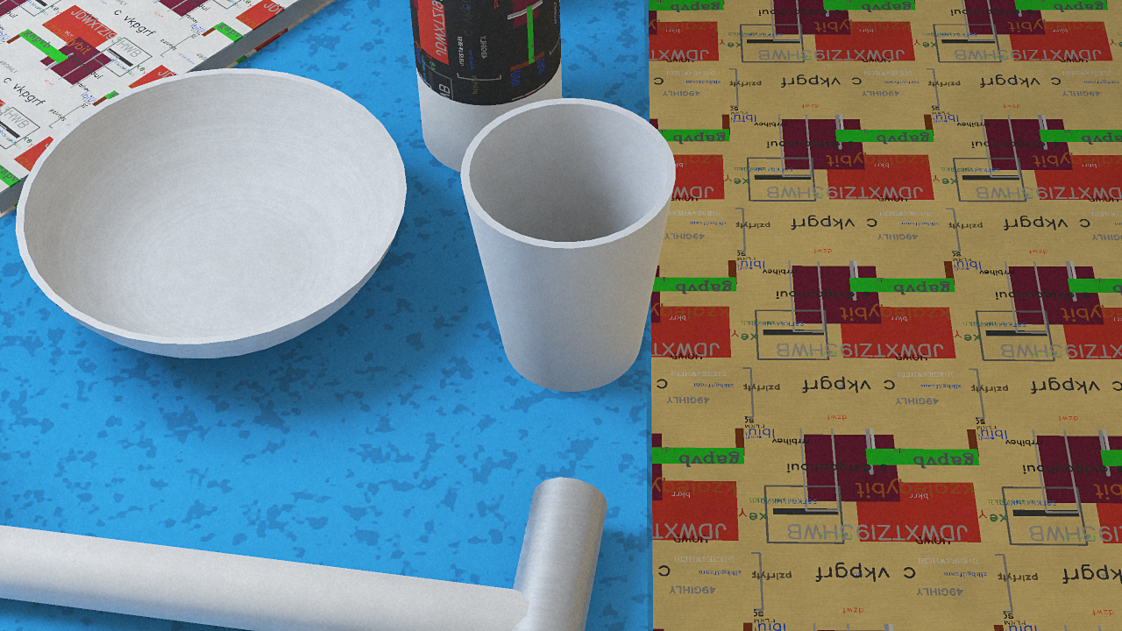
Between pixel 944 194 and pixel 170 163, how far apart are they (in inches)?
39.16

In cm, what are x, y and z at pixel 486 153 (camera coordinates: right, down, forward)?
(-2.7, -5.9, 75.0)

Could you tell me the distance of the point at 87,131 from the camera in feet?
2.715

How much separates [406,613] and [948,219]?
1090 mm

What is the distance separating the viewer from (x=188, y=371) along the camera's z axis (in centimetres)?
79.3

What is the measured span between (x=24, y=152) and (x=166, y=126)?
63 millimetres

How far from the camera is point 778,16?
1.875 meters

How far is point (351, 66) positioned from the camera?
910mm

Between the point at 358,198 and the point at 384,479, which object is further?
the point at 358,198

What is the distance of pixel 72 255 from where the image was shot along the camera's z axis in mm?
809

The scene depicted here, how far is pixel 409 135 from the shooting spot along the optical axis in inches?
34.61

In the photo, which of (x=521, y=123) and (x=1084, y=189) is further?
(x=1084, y=189)

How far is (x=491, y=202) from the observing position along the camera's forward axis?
76.2cm

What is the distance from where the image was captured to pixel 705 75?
1.823m

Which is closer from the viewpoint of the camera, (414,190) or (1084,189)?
(414,190)

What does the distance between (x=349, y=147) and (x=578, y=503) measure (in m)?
0.200

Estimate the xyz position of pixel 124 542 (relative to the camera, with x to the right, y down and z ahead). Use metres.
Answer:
(-0.151, 0.078, 0.712)

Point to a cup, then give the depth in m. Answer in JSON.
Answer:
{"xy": [570, 195], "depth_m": 0.784}
